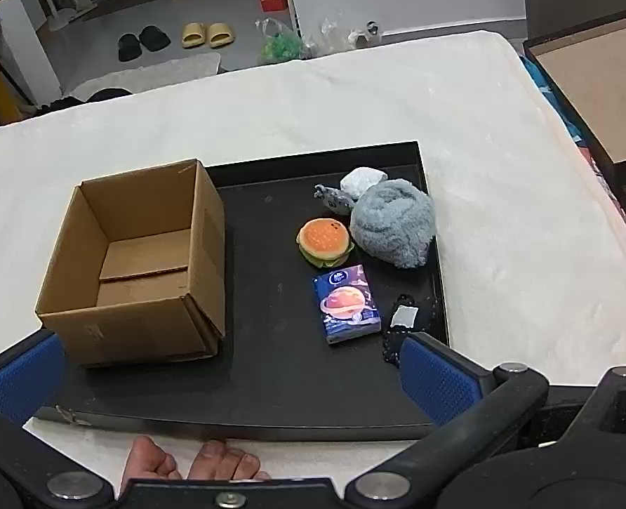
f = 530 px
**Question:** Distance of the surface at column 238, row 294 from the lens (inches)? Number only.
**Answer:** 19.4

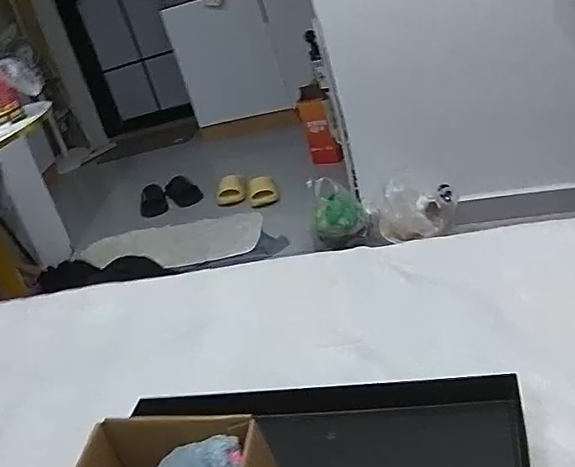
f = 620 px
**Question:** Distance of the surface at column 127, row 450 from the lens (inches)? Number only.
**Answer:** 19.0

